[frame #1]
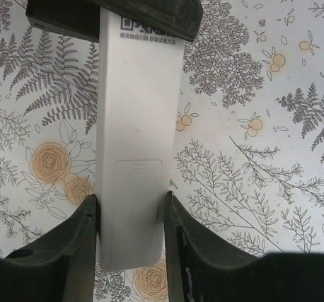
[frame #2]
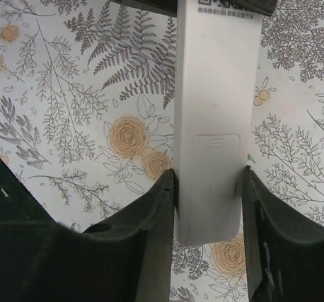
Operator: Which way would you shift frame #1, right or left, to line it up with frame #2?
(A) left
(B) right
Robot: (B)
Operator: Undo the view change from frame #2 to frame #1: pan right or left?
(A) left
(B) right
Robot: (A)
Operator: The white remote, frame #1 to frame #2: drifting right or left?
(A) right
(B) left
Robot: (A)
